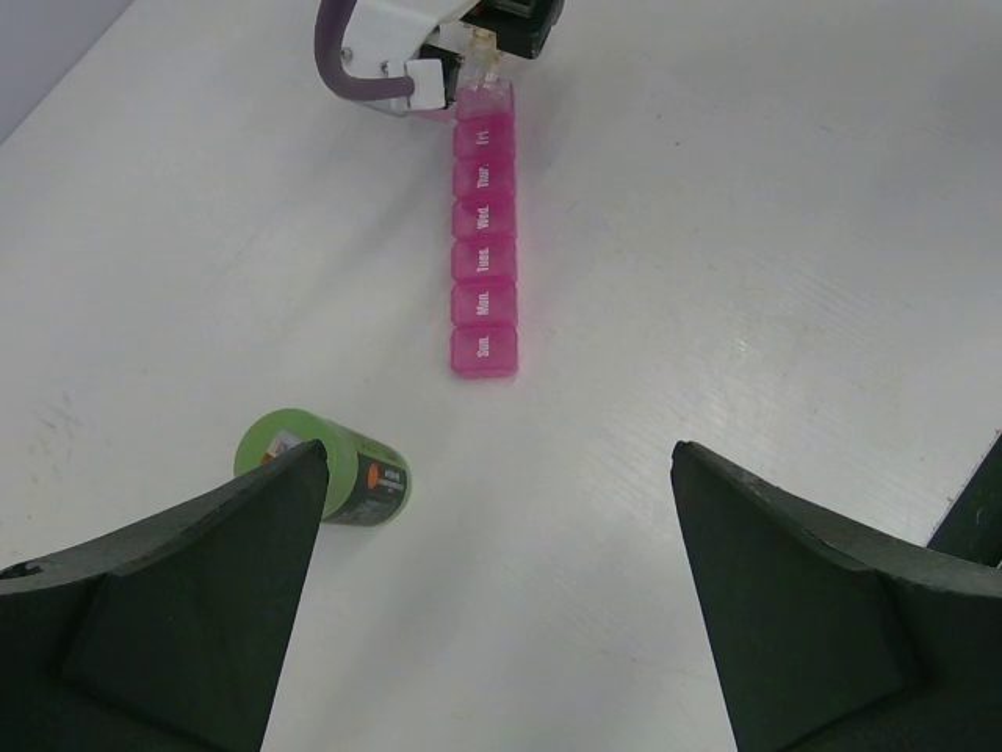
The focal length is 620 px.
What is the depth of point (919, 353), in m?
0.333
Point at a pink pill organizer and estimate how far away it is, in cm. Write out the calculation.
Pixel: (486, 267)
Opposite edges: (453, 230), (515, 230)
Size in the image = 515 - 453 = 62 px
True size ~ 3.8 cm
Depth = focal length * true size / size in the image = 620 * 3.8 / 62 = 38.0 cm
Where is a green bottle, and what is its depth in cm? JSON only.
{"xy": [370, 477], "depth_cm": 30.3}
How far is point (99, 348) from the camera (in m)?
0.430
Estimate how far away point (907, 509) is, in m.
0.315
